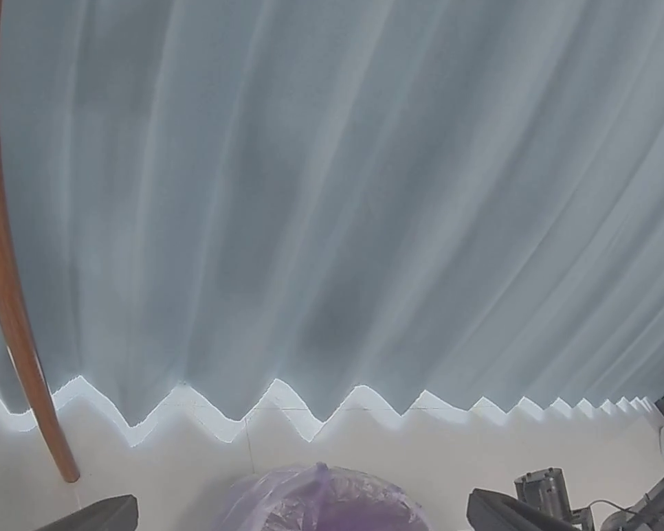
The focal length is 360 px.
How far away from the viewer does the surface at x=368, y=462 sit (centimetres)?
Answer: 68.4 centimetres.
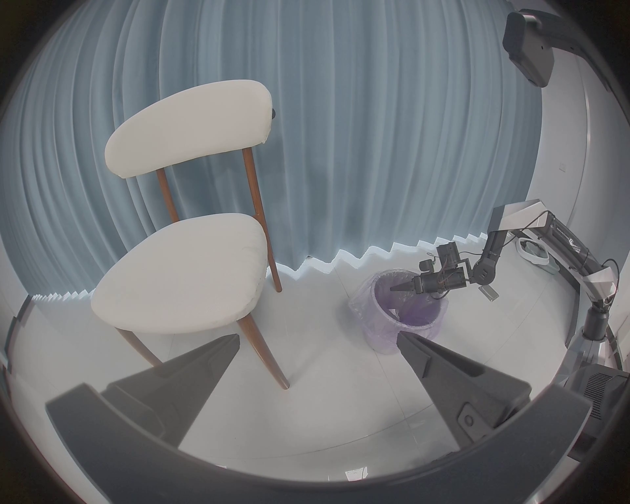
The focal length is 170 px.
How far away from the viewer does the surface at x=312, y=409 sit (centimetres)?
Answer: 42.9 centimetres.
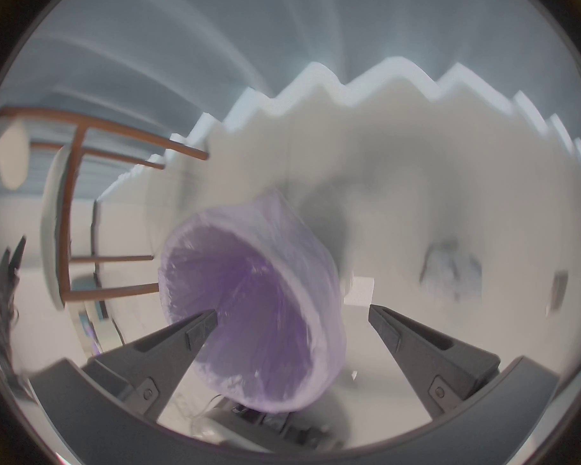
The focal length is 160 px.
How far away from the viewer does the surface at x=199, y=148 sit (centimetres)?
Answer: 51.8 centimetres.
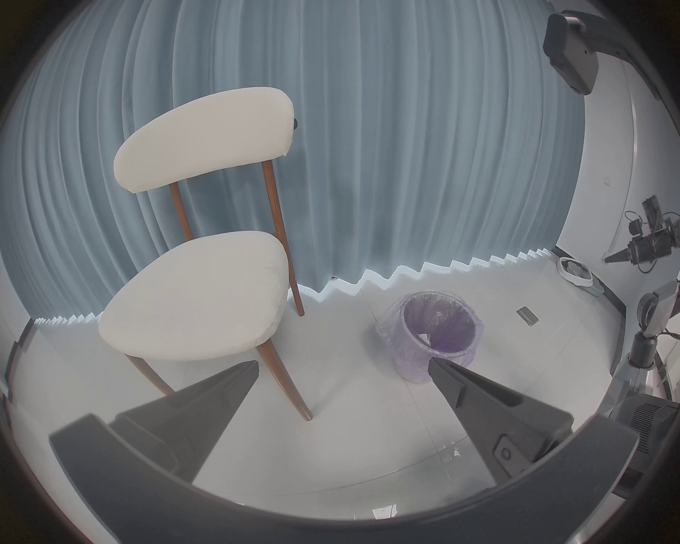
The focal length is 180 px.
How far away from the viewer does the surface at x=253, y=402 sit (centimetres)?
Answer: 53.4 centimetres.
